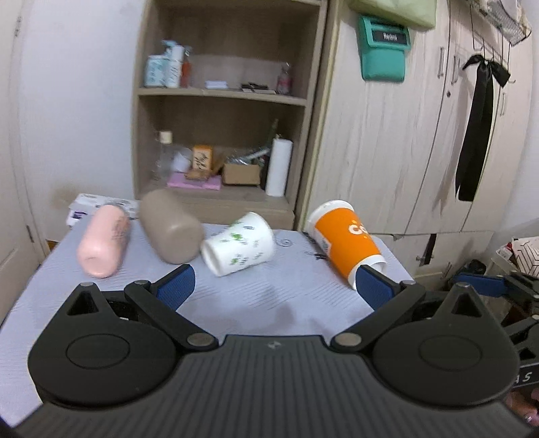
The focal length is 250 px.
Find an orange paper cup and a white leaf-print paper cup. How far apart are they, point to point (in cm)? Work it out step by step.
Orange paper cup: at (336, 227), depth: about 36.4 cm
White leaf-print paper cup: at (246, 244), depth: about 31.3 cm
Gap in the image plane: about 12.9 cm
Depth gap = 36.4 - 31.3 = 5.1 cm
Straight-line distance = sqrt(gap in the image plane^2 + depth gap^2) = sqrt(12.9^2 + 5.1^2) = 13.9 cm
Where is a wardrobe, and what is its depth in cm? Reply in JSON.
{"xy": [386, 143], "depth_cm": 63.4}
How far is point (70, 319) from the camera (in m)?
0.054
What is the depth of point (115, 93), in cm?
82.4
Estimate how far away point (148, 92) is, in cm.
55.1
